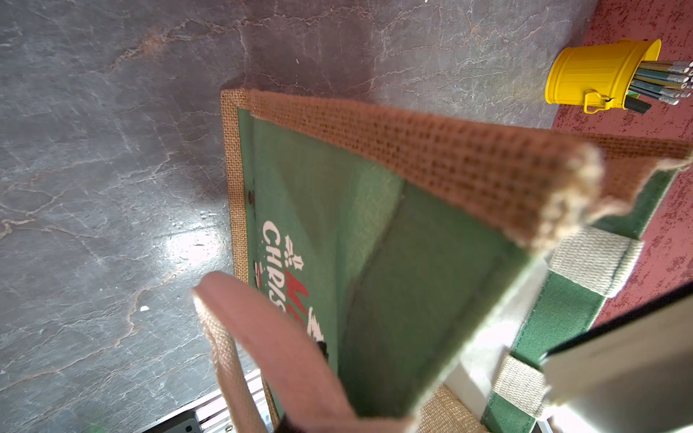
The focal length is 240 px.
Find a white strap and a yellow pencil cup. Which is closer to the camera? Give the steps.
White strap: pixel (595, 256), depth ≈ 15.3 cm
Yellow pencil cup: pixel (590, 75), depth ≈ 41.4 cm
Depths: 15.3 < 41.4
Answer: white strap
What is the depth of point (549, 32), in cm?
41.3
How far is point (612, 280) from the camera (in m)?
0.150
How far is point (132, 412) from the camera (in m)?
0.262
